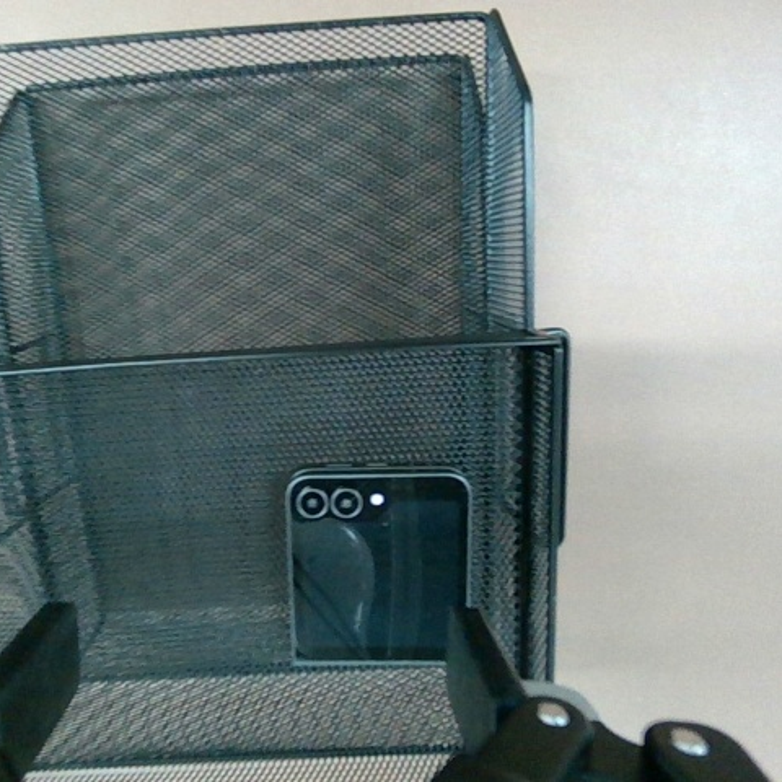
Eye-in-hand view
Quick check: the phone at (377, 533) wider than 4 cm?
yes
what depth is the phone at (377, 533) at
around 24.6 cm
